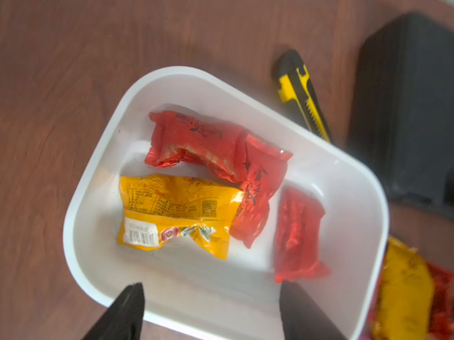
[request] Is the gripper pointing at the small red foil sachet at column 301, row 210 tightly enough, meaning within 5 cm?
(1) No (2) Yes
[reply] (1) No
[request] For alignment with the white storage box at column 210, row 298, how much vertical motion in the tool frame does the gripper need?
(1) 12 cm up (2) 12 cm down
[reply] (2) 12 cm down
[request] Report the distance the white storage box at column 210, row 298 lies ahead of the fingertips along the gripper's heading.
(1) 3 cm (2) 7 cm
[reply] (2) 7 cm
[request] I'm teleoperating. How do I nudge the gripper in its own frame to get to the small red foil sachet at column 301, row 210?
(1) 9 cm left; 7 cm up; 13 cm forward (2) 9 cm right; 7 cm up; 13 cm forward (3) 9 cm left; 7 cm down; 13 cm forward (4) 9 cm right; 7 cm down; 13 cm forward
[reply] (4) 9 cm right; 7 cm down; 13 cm forward
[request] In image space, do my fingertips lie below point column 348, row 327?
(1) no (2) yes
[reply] (1) no
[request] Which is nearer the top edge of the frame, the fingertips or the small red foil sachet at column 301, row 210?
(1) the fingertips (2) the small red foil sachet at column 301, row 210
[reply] (2) the small red foil sachet at column 301, row 210
